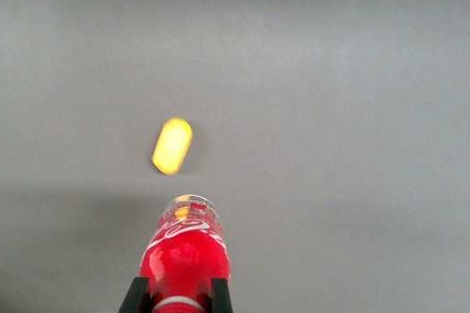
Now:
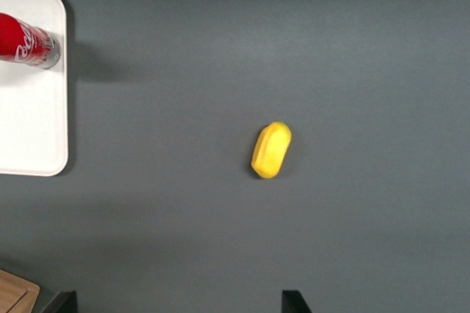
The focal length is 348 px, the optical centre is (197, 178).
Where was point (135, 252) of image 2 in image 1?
[43, 239]
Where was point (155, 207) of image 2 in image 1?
[62, 196]
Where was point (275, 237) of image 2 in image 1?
hidden
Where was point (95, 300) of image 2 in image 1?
[5, 285]
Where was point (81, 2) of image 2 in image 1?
out of view
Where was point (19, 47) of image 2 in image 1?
out of view
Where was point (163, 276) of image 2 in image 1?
[71, 264]
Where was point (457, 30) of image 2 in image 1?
[356, 38]
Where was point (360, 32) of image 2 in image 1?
[264, 35]
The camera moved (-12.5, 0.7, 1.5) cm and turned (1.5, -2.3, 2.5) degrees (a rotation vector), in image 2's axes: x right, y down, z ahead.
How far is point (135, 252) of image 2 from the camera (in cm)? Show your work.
Same point in image 1: (43, 239)
Lens distortion: small
Without the rotation = (43, 239) rotated by (-1.5, 2.3, -2.5) degrees = (62, 254)
Parallax in x = 62 − 135 = -73 px
Pixels from centre = 62 − 197 = -135 px
Depth = (focal length × move right − pixels from centre × move ahead) ÷ parallax = (348 × (-12.5) − (-135) × 1.5) ÷ (-73) = (-4350 − (-202.5)) ÷ (-73) = -4147.5 ÷ (-73) = 56.8 cm
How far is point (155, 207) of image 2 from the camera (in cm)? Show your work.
Same point in image 1: (62, 196)
Lens distortion: small
Without the rotation = (62, 196) rotated by (-1.5, 2.3, -2.5) degrees = (79, 210)
Parallax in x = 79 − 155 = -76 px
Pixels from centre = 79 − 197 = -118 px
Depth = (focal length × move right − pixels from centre × move ahead) ÷ parallax = (348 × (-12.5) − (-118) × 1.5) ÷ (-76) = (-4350 − (-177)) ÷ (-76) = -4173 ÷ (-76) = 54.9 cm
